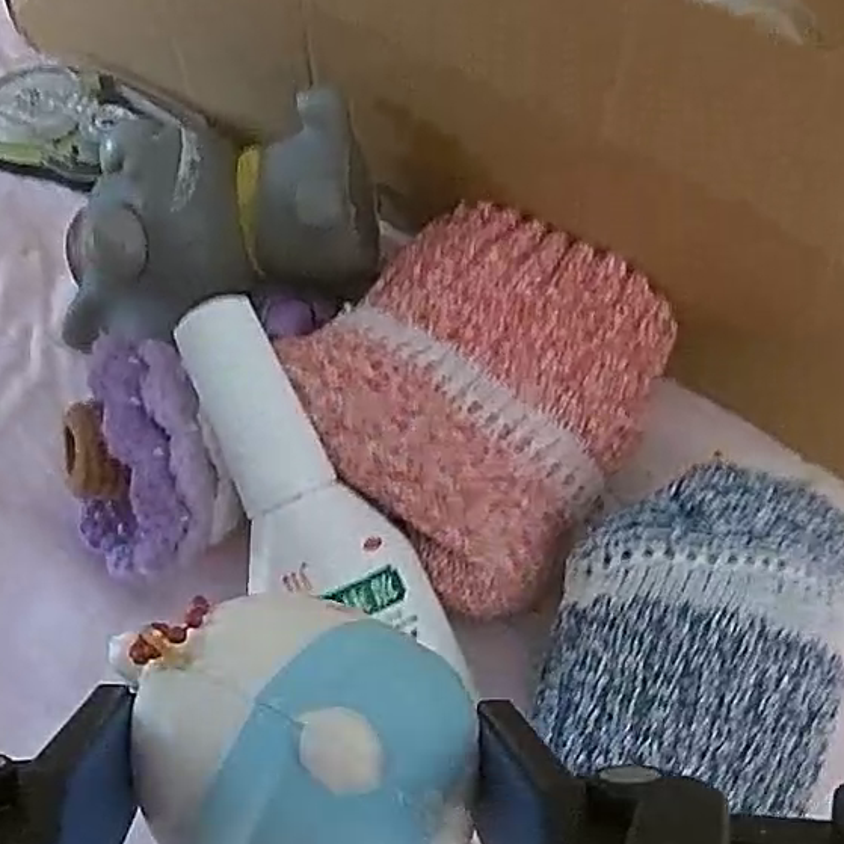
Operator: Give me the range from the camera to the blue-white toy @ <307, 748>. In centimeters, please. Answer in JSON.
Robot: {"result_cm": 11.3}
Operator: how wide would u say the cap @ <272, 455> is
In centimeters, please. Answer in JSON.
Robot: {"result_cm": 1.7}
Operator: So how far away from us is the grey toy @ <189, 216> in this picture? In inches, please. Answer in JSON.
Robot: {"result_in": 9.3}
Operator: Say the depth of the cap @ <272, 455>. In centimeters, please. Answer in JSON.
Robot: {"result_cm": 19.6}
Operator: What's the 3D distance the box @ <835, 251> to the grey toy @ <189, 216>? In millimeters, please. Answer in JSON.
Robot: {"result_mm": 132}
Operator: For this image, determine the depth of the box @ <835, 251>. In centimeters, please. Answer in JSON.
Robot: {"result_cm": 19.1}
